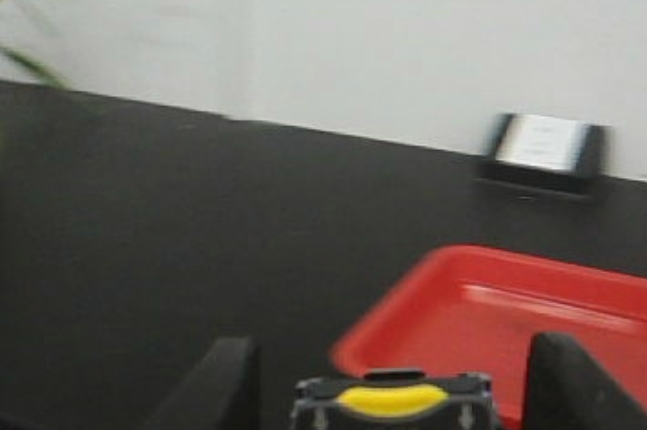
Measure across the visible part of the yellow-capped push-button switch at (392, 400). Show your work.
Physical size ≈ 1.3 cm
Endpoints: (339, 402), (445, 399)
Apparent size = √((445 − 339)² + (402 − 399)²) = 106 px
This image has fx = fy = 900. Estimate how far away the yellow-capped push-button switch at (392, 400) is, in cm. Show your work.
Distance = focal length × physical size ÷ apparent size = 900 × 1.3 ÷ 106 = 11.0 cm
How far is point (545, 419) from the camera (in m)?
0.106
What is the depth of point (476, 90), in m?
1.245
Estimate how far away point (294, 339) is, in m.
0.783
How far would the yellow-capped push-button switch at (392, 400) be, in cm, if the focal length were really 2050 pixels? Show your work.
Distance = focal length × physical size ÷ apparent size = 2050 × 1.3 ÷ 106 = 25.1 cm
